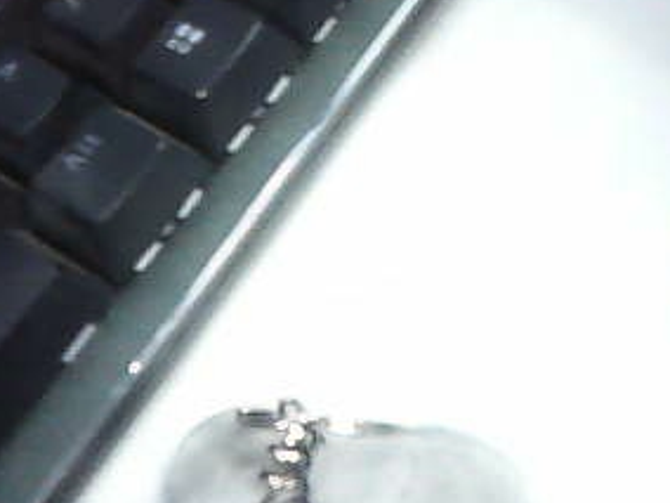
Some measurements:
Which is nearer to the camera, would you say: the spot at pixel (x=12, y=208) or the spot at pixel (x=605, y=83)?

the spot at pixel (x=12, y=208)

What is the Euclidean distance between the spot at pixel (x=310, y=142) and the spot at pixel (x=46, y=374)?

~53 mm

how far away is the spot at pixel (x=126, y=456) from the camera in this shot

~174 mm

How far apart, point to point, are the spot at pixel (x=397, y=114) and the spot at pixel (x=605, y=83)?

~38 mm

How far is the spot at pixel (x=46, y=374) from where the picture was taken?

~155 mm

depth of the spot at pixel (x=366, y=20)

~176 mm

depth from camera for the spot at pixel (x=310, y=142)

~171 mm

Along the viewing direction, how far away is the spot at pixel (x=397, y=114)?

~195 mm

